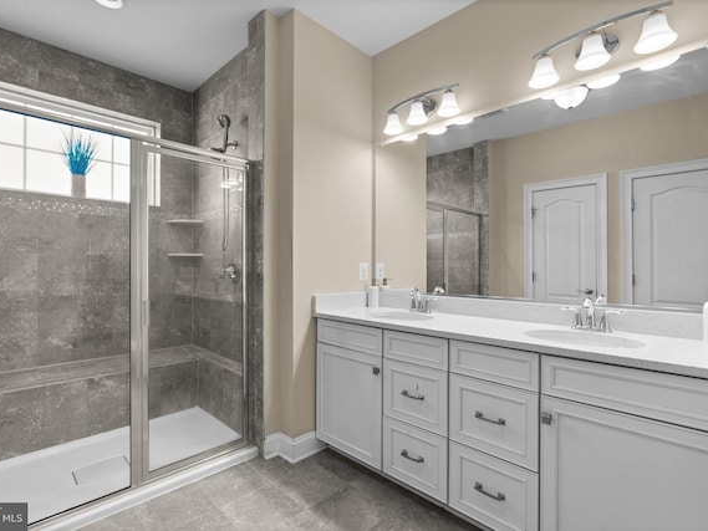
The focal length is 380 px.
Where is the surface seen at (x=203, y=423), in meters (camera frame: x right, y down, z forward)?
(-0.89, 0.93, 2.20)

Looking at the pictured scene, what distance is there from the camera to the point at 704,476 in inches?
43.6

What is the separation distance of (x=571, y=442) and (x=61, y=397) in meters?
2.74

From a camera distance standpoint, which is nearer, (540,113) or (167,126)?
(540,113)

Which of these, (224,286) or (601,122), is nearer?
(601,122)

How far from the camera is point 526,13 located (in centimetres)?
201

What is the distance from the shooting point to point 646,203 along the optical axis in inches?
66.3

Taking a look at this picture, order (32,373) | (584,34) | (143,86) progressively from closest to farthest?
(584,34)
(32,373)
(143,86)

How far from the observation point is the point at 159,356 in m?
2.01

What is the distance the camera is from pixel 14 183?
2.06 metres

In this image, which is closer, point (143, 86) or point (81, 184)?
point (81, 184)

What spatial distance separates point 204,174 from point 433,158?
4.64 ft

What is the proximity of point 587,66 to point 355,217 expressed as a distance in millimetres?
1460

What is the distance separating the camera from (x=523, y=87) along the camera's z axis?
2046mm

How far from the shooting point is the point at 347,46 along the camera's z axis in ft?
8.42

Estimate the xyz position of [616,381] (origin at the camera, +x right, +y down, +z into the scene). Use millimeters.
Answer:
(835, 369, 1237)

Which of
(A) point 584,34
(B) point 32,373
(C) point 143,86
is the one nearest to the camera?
(A) point 584,34

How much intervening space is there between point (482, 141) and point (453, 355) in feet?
4.21

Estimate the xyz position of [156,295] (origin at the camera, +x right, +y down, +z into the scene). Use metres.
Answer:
(-1.05, 0.16, 1.96)

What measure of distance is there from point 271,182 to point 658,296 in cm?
201

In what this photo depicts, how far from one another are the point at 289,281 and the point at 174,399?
36.2 inches

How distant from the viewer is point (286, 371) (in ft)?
7.42

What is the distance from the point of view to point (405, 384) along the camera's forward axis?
1.83 m
